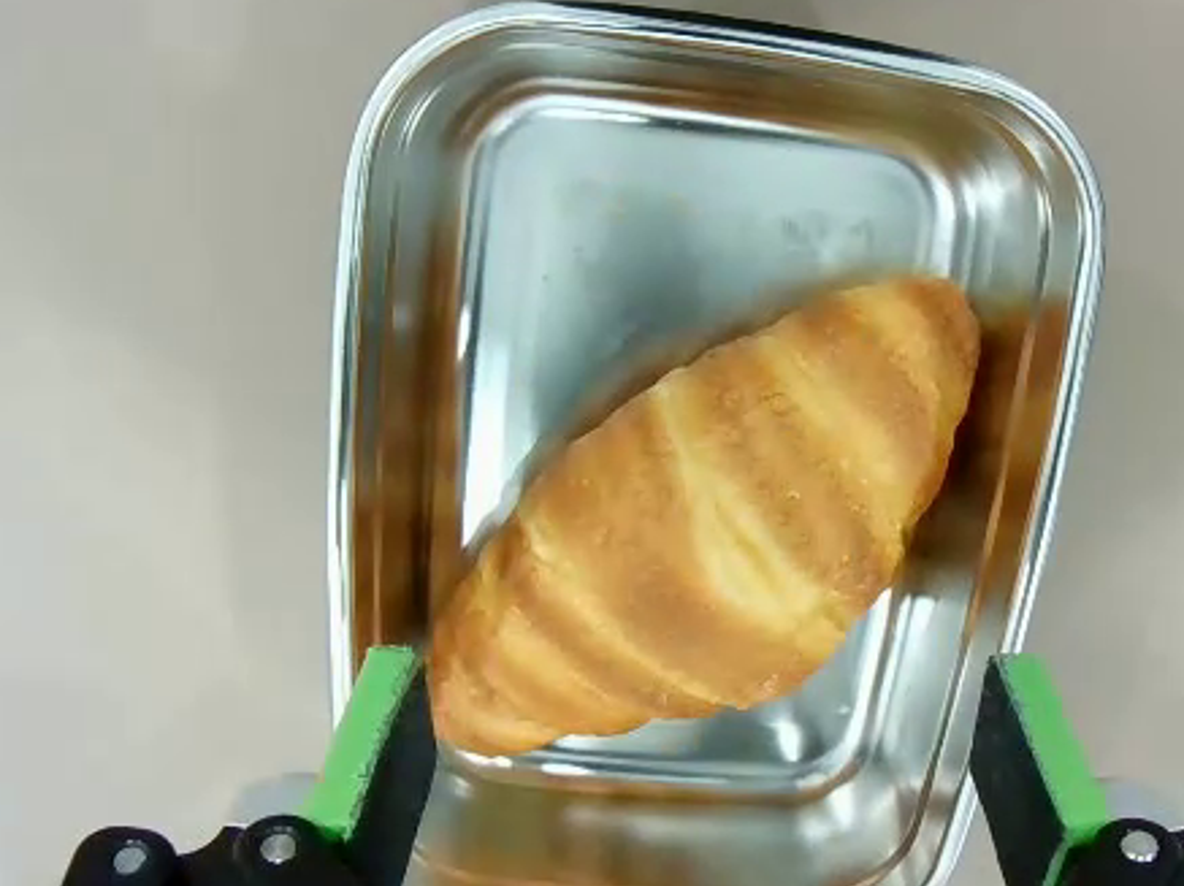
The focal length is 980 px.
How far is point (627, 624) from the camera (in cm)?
17.9
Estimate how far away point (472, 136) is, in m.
0.193
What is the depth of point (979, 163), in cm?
18.5
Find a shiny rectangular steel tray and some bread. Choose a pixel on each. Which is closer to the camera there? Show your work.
Shiny rectangular steel tray: at (592, 188), depth ≈ 20.1 cm
Bread: at (700, 551), depth ≈ 17.5 cm
Depths: 17.5 < 20.1
Closer to the camera: bread
